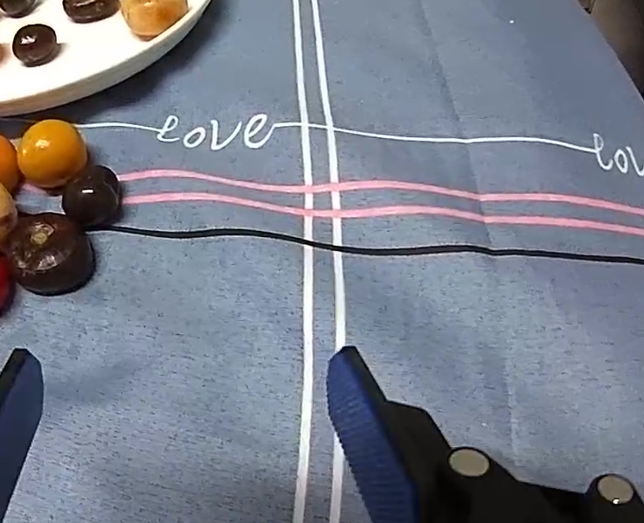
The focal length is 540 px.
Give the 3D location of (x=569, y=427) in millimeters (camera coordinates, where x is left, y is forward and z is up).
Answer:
(-105, 198, -67)

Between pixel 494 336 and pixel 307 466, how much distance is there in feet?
0.304

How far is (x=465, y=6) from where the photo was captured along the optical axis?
35.4 centimetres

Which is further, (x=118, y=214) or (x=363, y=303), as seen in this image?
(x=118, y=214)

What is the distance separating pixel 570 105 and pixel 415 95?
0.338ft

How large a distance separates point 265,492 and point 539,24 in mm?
355

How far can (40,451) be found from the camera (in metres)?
0.182

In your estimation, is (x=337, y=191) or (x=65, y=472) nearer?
(x=65, y=472)

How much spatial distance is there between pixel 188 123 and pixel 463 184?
6.10 inches

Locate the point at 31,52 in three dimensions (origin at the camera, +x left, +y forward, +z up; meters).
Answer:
(0.190, 0.302, 0.141)

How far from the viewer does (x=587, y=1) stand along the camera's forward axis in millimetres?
1175

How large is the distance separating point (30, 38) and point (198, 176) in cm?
17.1

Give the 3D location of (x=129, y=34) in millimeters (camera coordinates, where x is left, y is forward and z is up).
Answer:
(130, 335, 160)

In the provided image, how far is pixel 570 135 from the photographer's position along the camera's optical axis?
0.286m

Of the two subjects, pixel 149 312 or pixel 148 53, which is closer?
pixel 149 312

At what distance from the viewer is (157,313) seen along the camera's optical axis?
8.81 inches

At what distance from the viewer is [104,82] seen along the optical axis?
279mm

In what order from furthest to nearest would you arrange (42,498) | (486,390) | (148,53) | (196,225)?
(148,53)
(196,225)
(486,390)
(42,498)

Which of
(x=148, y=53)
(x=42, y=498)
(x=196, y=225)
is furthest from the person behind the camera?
(x=148, y=53)

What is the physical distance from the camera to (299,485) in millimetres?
188

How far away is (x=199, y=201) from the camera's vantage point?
0.257 meters

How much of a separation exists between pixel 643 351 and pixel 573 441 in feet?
0.197

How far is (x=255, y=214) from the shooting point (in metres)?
0.253
